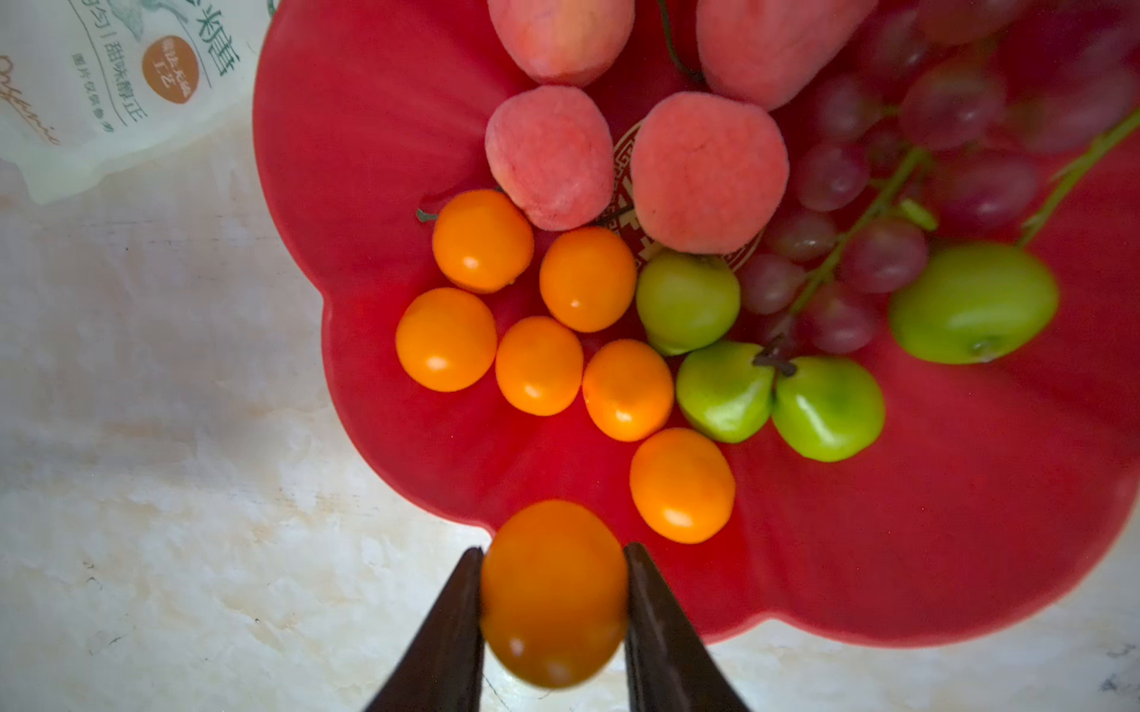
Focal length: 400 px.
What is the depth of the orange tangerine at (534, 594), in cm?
7.9
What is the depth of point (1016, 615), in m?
0.098
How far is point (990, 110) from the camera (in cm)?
8.6
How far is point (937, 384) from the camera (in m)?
0.118
